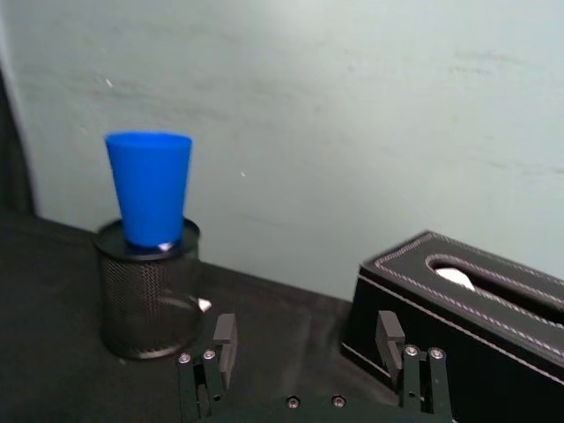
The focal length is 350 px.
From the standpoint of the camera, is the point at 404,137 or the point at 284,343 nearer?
the point at 284,343

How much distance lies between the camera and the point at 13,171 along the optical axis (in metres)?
0.832

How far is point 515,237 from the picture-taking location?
54.4 centimetres

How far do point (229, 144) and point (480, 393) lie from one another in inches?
21.71

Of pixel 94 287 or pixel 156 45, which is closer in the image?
pixel 94 287

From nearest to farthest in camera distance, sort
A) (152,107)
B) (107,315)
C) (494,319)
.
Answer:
(494,319), (107,315), (152,107)

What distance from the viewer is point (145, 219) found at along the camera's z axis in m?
0.258

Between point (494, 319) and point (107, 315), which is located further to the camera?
point (107, 315)

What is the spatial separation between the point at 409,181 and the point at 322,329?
33.2 cm

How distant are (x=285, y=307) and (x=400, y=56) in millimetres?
408

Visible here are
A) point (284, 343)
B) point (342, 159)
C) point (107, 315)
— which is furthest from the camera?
point (342, 159)

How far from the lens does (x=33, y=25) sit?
73.5 centimetres

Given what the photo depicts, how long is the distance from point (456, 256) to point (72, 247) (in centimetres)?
44.6

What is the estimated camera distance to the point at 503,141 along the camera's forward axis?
508 mm

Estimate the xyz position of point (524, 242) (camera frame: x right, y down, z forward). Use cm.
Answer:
(38.4, 4.8, 54.2)

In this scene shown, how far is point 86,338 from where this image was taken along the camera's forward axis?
0.991 ft

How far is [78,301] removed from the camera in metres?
0.346

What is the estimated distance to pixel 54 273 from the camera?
0.385m

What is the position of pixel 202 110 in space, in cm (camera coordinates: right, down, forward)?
(-15.1, -19.4, 66.2)

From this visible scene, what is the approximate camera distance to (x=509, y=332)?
8.75 inches

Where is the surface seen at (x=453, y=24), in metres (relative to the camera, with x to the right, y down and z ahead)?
(0.242, -0.265, 0.484)

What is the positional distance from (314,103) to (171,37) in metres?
0.298

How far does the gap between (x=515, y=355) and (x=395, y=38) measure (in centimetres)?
46.0
